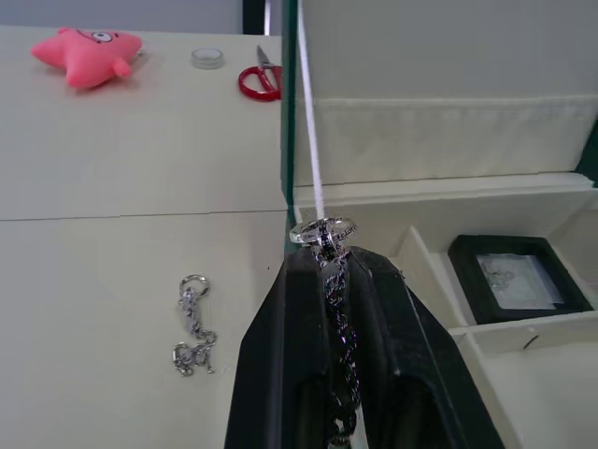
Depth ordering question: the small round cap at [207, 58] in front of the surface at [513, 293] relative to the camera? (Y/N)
N

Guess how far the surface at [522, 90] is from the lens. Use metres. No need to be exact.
0.24 m

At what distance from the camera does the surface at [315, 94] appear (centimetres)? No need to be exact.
21 cm

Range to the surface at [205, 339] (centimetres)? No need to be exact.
22 cm

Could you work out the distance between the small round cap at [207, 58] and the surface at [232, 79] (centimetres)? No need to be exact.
5 cm

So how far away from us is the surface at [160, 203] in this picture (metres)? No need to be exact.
0.30 m

